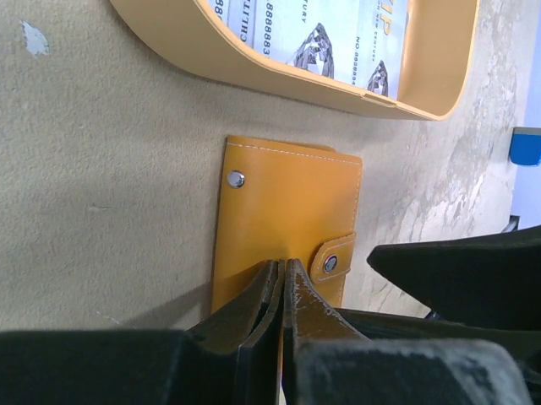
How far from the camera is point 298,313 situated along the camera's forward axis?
86mm

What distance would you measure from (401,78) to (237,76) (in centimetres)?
14.0

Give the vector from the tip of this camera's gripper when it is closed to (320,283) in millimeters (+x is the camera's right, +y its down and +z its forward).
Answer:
(18, 12, 23)

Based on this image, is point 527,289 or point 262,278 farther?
point 527,289

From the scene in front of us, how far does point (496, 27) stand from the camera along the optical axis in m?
0.354

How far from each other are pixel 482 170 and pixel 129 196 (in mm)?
406

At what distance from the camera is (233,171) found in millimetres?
138

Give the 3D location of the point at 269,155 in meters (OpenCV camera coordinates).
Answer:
(0.000, -0.018, 0.141)

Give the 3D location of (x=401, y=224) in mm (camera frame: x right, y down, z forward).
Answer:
(101, 17, 269)

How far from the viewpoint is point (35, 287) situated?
4.17 inches

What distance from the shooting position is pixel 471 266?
153mm

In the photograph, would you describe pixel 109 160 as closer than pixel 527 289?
Yes

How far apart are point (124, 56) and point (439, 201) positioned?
0.949ft

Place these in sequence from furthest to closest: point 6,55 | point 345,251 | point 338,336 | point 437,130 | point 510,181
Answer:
point 510,181 → point 437,130 → point 345,251 → point 6,55 → point 338,336

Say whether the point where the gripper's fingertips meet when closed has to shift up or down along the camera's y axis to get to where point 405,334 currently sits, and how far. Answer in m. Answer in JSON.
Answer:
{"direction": "down", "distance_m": 0.018}

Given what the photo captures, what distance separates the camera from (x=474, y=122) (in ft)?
1.156

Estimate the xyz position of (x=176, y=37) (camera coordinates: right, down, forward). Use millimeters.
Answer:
(-24, -42, 94)

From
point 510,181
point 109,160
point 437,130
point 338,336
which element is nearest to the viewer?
point 338,336

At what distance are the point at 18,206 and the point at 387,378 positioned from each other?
0.104 metres

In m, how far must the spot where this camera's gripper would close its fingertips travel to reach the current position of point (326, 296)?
0.044

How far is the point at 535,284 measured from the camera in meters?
0.140

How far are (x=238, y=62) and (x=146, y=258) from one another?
0.073m

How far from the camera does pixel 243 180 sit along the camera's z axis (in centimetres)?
13.8

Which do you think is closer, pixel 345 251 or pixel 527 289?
pixel 527 289

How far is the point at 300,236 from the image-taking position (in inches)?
6.29

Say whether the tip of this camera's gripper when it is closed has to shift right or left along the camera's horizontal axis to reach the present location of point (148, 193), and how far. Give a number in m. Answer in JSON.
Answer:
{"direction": "left", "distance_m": 0.046}

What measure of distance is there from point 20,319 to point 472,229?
43.5cm
